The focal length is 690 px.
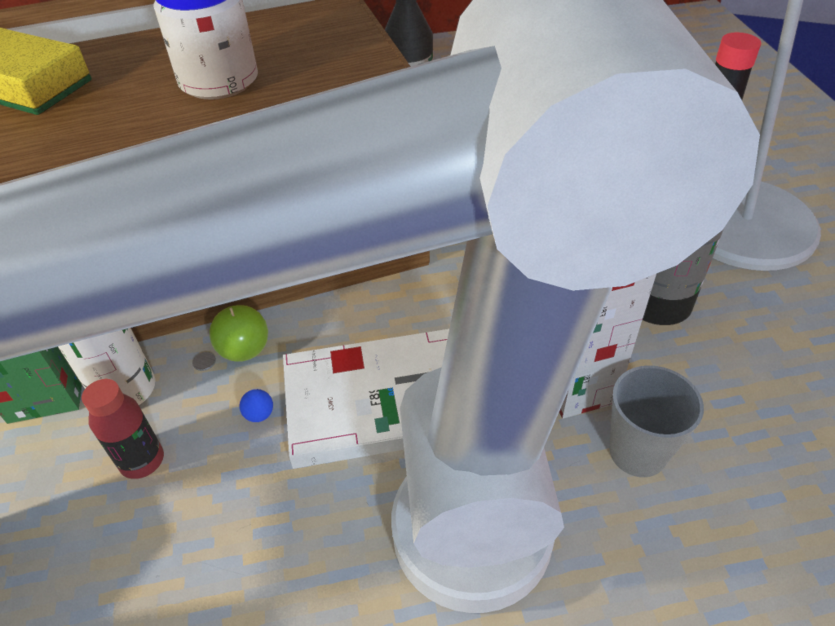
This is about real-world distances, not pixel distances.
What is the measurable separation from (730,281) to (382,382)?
421mm

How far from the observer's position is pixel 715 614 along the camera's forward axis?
54.6cm

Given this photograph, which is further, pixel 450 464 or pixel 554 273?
pixel 450 464

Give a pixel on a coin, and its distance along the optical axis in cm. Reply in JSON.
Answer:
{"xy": [204, 361], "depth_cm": 73.5}

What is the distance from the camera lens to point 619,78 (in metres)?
0.23

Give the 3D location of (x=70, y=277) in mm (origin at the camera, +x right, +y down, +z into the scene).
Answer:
(-145, -15, 289)

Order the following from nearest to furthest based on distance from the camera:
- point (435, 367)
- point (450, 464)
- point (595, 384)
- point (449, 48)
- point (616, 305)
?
point (450, 464), point (616, 305), point (595, 384), point (435, 367), point (449, 48)

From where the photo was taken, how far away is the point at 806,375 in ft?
2.30

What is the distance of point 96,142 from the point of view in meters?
0.62

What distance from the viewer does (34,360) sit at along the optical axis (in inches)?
25.10

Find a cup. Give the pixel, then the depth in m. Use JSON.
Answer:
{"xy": [653, 412], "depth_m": 0.639}

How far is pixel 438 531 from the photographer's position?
462 millimetres

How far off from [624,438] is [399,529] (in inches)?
8.09

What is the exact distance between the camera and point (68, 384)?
68.5 centimetres

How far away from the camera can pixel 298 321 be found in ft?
2.53

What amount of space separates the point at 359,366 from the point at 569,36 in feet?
1.59

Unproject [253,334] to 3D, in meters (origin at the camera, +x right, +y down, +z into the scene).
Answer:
(-0.167, 0.022, 0.704)

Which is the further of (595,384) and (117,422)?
(595,384)

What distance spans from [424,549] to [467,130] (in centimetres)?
31.6
